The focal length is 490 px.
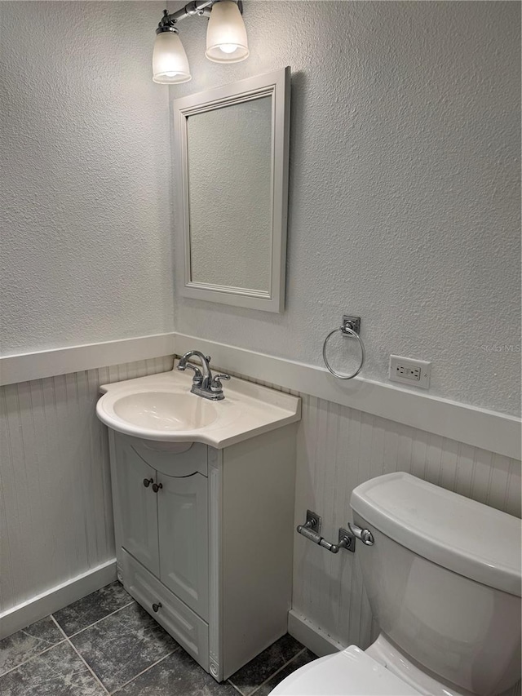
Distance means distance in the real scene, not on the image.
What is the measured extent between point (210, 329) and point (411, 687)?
1259mm

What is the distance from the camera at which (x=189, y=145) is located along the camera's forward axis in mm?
1792

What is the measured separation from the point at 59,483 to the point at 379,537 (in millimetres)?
1216

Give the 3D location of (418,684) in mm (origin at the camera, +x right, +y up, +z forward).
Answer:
(350, -746, 1086)

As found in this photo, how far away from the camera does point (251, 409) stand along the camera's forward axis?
1611 mm

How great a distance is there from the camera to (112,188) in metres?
1.77

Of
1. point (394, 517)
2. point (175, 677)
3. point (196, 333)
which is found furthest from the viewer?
point (196, 333)

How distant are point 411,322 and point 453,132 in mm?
457

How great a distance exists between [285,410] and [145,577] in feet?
2.72

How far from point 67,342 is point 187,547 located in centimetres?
82

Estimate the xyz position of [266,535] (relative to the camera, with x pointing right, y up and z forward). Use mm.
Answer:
(17, -607, 1583)

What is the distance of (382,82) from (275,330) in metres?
0.77

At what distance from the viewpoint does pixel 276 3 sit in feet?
4.73

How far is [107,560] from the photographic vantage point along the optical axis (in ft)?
6.47

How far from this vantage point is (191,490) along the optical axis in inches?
58.9

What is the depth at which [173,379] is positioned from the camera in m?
1.94

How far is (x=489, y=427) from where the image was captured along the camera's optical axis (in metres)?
1.14

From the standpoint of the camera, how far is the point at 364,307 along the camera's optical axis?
1.37 m

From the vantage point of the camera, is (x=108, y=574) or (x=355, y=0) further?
(x=108, y=574)

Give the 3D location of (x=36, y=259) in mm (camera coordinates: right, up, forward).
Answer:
(-745, 292, 1622)

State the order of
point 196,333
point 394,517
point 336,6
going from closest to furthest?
point 394,517 < point 336,6 < point 196,333

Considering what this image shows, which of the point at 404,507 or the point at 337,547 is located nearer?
the point at 404,507

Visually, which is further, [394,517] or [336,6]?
[336,6]
